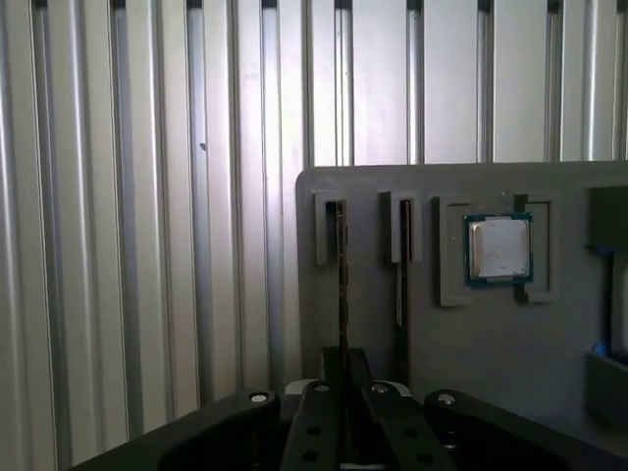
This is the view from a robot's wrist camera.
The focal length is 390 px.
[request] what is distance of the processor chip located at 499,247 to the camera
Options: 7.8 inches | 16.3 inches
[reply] 7.8 inches
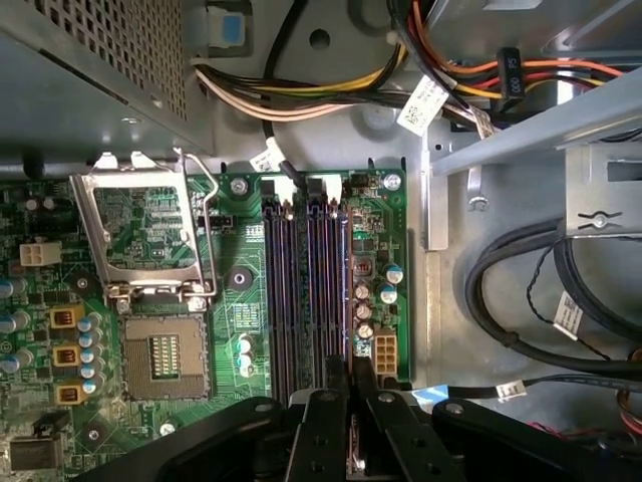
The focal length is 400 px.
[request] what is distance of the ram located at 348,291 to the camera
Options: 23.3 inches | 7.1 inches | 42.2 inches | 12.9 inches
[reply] 7.1 inches
